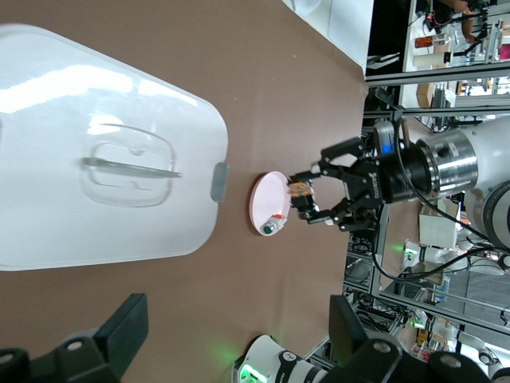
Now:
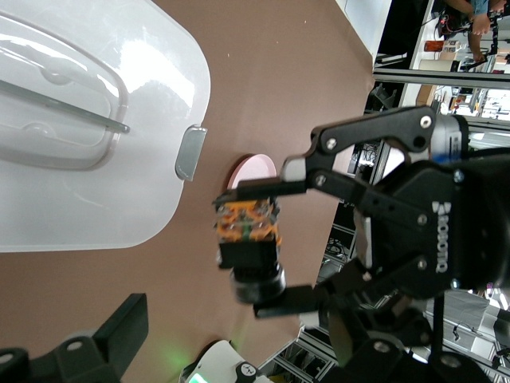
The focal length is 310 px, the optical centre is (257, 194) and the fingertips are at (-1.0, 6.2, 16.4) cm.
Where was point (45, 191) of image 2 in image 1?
[136, 221]
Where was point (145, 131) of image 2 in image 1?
[189, 173]
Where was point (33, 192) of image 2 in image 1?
[130, 223]
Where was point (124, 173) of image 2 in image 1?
[180, 203]
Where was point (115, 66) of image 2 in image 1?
[167, 136]
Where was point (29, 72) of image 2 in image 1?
[122, 152]
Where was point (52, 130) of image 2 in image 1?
[138, 183]
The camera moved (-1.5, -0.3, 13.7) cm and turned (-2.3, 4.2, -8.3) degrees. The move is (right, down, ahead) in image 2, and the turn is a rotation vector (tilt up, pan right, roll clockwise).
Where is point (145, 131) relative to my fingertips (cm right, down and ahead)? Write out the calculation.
In image 1: (189, 173)
Lens distortion: small
Without the rotation = (189, 173) rotated by (2.3, -4.2, 8.3) degrees = (169, 148)
Shift in x = 169 - 145 = 24 px
Pixels from centre = 169 - 257 = -88 px
Depth = (focal length * move right - pixels from centre * move ahead) / shift = (310 * (-1.5) - (-88) * 13.7) / 24 = (-465 - (-1205.6)) / 24 = 740.6 / 24 = 30.9 cm
Right of the camera = (x - centre x) * depth / focal length = (145 - 257) * 30.9 / 310 = -11.2 cm
Down from the camera = (y - centre y) * depth / focal length = (131 - 194) * 30.9 / 310 = -6.3 cm
Offset = (right, down, depth) - fingertips = (-11.2, -6.3, 30.9) - (-1.0, 6.2, 16.4) = (-10.2, -12.5, 14.5) cm
Between the fingers? no
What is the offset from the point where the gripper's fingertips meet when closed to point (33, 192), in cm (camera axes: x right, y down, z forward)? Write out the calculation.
In image 1: (130, 223)
Lens distortion: small
Without the rotation = (130, 223) rotated by (2.3, -4.2, 8.3) degrees = (101, 190)
Shift in x = 101 - 33 = 68 px
Pixels from centre = 101 - 257 = -156 px
Depth = (focal length * move right - pixels from centre * move ahead) / shift = (310 * (-1.5) - (-156) * 13.7) / 68 = (-465 - (-2137.2)) / 68 = 1672.2 / 68 = 24.6 cm
Right of the camera ~ -18.0 cm
Down from the camera ~ -0.2 cm
Offset = (right, down, depth) - fingertips = (-18.0, -0.2, 24.6) - (-1.0, 6.2, 16.4) = (-17.0, -6.4, 8.2) cm
Between the fingers? no
